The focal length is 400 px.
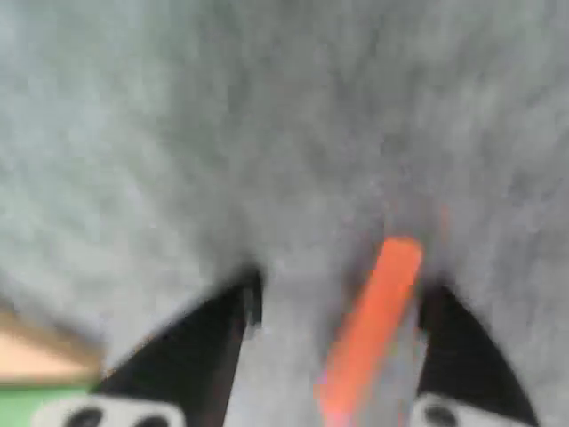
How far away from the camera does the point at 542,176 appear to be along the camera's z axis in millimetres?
97

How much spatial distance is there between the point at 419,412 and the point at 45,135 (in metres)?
0.097

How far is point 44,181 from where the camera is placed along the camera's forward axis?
0.324 ft

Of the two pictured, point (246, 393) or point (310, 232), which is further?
point (246, 393)

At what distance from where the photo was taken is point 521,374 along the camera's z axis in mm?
129

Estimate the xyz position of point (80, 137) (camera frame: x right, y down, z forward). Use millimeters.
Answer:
(-46, -17, 93)

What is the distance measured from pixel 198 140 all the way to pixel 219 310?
1.71 inches

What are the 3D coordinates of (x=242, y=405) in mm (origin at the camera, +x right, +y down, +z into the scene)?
(-13, 69, 143)

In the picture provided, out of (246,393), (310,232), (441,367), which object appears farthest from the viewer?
(246,393)

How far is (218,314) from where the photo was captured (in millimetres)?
103

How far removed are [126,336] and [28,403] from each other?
0.141 ft

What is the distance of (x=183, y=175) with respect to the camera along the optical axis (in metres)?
0.100

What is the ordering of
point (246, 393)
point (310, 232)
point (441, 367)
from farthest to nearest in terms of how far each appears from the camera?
point (246, 393) → point (310, 232) → point (441, 367)

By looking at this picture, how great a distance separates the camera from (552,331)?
0.121 m

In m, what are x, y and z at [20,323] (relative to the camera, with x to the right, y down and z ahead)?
(-0.080, 0.035, 0.124)

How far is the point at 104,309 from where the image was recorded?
0.401 ft

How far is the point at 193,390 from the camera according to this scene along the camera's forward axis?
0.081 m

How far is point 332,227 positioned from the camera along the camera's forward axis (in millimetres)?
106

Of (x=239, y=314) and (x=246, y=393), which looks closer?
(x=239, y=314)

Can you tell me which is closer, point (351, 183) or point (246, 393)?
point (351, 183)

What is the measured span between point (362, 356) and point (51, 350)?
9.8 cm

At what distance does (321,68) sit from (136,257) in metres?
0.071

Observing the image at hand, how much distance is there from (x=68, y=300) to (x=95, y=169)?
0.046 meters
